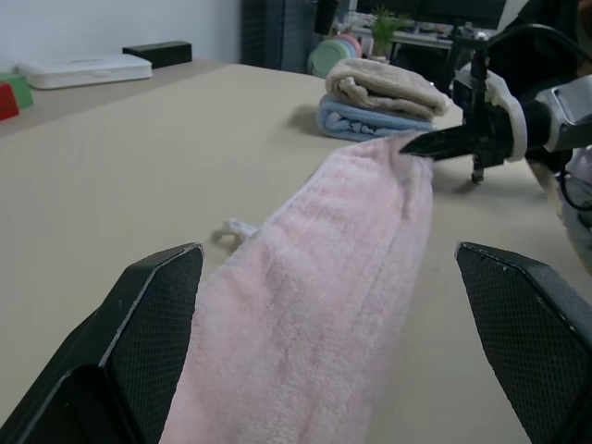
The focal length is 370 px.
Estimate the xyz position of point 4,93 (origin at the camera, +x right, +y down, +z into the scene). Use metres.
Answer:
(-0.363, -0.164, 0.448)

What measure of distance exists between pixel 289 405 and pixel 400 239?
17.1cm

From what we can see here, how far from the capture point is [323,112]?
0.49 metres

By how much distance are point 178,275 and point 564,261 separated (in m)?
0.32

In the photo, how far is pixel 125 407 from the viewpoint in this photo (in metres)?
0.06

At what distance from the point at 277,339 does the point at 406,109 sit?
0.40 m

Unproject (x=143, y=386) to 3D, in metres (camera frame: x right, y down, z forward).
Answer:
(-0.028, 0.029, 0.066)

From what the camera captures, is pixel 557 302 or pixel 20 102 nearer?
pixel 557 302

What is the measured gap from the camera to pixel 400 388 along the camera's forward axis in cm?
17.8

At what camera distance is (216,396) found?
0.17m

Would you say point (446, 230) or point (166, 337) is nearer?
point (166, 337)

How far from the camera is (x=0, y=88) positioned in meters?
0.44

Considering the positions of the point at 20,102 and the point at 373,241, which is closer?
the point at 373,241

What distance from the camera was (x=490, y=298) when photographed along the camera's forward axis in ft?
0.28

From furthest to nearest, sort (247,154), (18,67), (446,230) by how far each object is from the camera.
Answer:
(18,67)
(247,154)
(446,230)

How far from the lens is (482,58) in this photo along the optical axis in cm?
34.4

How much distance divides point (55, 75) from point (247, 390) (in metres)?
0.62

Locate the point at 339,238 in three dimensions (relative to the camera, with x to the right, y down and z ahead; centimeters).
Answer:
(3.3, 1.0, 27.9)

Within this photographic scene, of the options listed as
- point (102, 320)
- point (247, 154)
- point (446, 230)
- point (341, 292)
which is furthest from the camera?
point (247, 154)

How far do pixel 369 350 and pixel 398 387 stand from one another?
0.93 inches

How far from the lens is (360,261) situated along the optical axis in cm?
26.2

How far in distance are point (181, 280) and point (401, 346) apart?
0.15m

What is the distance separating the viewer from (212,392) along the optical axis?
0.545 feet
